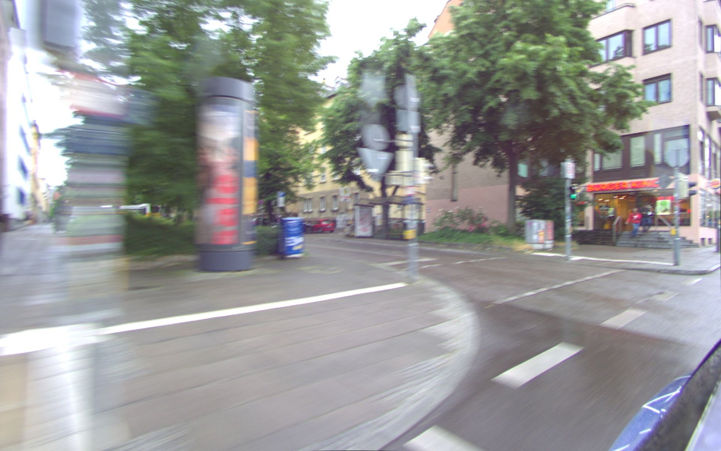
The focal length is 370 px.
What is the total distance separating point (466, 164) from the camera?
98.8ft

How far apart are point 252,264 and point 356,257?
5.29 meters

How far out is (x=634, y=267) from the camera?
12.0 meters

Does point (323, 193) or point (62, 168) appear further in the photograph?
point (323, 193)

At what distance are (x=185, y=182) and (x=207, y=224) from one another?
2975mm

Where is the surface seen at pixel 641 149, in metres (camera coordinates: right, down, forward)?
(18.09, -4.37, 23.57)

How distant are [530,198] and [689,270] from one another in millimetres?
8319

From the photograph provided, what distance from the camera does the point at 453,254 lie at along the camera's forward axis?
15658 millimetres

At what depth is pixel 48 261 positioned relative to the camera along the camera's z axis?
1199cm

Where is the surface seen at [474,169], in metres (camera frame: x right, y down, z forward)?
(9.40, -3.96, 29.60)

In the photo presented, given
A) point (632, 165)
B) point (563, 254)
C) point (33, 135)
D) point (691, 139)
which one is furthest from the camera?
point (632, 165)

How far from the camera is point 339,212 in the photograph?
142 ft

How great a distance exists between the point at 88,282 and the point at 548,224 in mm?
18268

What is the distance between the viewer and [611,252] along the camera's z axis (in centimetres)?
1636

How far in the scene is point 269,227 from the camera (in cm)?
1378

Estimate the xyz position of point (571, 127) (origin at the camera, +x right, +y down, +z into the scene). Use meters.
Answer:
(9.88, -4.09, 17.05)

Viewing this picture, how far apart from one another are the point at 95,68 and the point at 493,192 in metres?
28.8

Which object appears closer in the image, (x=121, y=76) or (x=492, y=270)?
(x=121, y=76)

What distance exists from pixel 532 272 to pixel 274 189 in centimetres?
2971

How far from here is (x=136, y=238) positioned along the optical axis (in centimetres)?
1080

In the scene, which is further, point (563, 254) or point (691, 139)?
point (691, 139)

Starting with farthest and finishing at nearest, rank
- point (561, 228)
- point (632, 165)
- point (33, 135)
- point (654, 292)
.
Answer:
point (632, 165), point (561, 228), point (33, 135), point (654, 292)

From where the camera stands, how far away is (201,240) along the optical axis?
9509 mm
